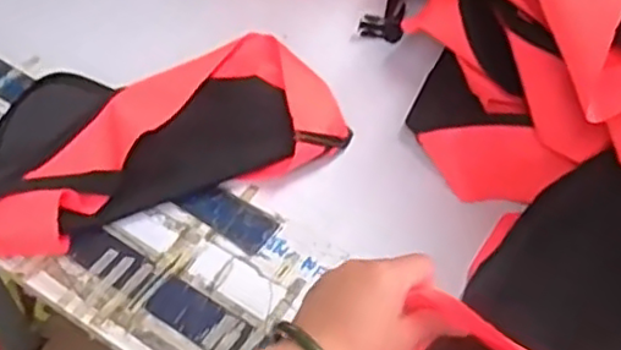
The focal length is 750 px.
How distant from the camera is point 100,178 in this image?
0.674m

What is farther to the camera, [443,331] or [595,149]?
[595,149]

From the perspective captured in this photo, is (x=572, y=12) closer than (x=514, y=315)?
Yes

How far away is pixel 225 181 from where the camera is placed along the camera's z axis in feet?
2.302

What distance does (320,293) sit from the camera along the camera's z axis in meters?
0.478

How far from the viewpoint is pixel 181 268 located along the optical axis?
25.67 inches

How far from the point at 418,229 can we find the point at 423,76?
0.662ft

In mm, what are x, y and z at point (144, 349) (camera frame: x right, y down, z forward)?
(-134, 141, 608)

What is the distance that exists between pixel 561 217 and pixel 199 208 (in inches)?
12.61

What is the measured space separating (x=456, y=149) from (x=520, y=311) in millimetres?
172

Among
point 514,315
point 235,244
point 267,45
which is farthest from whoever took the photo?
point 267,45

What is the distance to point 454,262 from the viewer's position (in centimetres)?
65.5

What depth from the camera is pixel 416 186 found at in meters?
0.710

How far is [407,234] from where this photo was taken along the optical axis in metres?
0.680

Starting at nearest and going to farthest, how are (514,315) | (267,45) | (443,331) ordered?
1. (443,331)
2. (514,315)
3. (267,45)

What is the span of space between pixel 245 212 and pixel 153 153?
0.100 metres

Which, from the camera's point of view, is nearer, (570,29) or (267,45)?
(570,29)

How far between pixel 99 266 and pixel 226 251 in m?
0.109

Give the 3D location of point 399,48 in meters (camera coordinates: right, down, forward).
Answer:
(0.099, -0.142, 0.837)

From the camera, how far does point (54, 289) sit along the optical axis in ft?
2.072

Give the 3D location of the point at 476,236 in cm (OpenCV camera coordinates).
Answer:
(14.9, 5.5, 66.6)

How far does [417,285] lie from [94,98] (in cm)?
41.1

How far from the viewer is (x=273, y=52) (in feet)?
2.497
